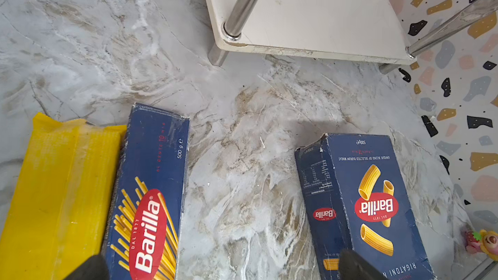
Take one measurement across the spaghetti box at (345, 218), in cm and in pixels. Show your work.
Real size ≈ 15.4 cm
Edge pixels: (311, 230), (408, 198)
Apparent size = √((408 − 311)² + (230 − 198)²) = 102 px
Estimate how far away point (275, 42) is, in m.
0.353
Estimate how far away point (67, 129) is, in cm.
24.5
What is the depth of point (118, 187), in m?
0.238
